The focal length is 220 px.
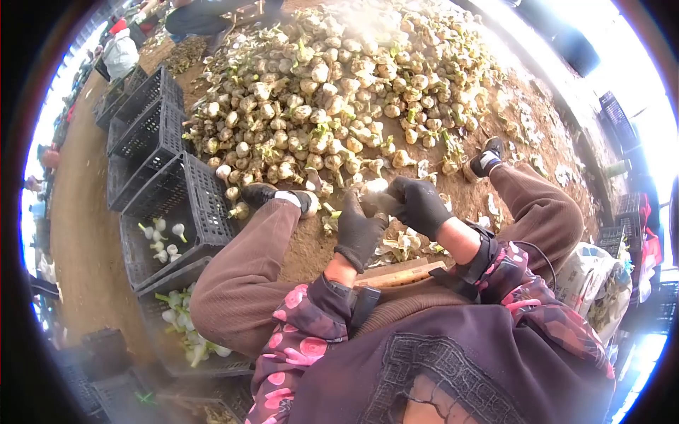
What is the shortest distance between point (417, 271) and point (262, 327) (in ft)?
1.191

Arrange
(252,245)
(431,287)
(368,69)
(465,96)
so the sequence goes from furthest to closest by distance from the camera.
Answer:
(465,96)
(368,69)
(252,245)
(431,287)

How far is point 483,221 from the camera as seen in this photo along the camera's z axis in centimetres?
64.7

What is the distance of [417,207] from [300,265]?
433 mm

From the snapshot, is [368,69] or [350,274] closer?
[350,274]

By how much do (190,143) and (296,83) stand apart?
0.510 meters

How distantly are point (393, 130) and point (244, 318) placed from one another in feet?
2.244

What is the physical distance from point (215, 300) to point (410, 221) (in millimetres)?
350

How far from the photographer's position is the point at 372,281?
1.612ft

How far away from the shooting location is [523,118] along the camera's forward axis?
0.672m

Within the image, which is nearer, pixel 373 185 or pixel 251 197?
pixel 373 185

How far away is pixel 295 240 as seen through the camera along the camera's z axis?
643 millimetres

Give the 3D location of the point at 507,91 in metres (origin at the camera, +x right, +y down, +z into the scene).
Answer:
(0.698, -0.587, 0.686)

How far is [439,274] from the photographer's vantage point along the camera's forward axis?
0.374 metres

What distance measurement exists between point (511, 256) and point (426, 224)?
0.156 m

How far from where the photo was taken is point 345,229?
34.7 centimetres

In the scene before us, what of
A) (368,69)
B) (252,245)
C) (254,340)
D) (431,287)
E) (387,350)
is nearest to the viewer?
(387,350)

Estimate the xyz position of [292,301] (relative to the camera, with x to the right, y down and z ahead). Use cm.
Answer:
(-9.1, 12.1, 29.6)

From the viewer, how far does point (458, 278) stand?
33.0 cm

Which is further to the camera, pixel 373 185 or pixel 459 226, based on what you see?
pixel 373 185

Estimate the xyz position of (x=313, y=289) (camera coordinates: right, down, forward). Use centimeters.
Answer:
(-6.1, 10.5, 30.6)

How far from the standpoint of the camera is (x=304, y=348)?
27.6 centimetres

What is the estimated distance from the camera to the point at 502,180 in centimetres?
51.1
